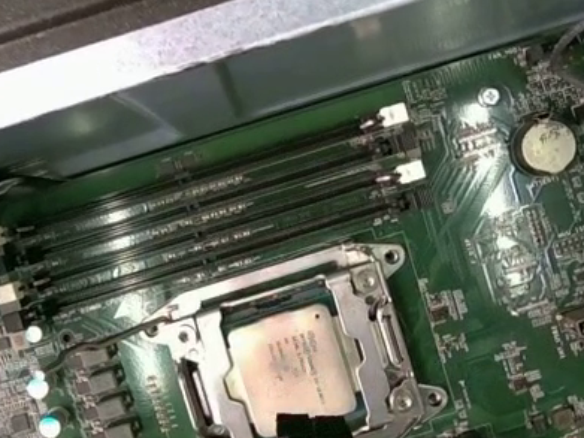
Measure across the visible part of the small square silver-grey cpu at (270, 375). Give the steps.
Real span ≈ 4.3 cm
Edges: (229, 388), (342, 354)
Span in pixels = sqrt((342 - 229)^2 + (388 - 354)^2) = 118 px
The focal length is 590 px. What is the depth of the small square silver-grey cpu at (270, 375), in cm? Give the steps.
Depth = focal length * real span / span in pixels = 590 * 4.3 / 118 = 21.5 cm
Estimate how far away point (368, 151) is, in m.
0.217
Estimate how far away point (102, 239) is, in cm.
22.1
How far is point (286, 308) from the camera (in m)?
0.217
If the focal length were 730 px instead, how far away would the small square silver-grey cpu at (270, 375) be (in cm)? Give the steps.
Depth = focal length * real span / span in pixels = 730 * 4.3 / 118 = 26.6 cm
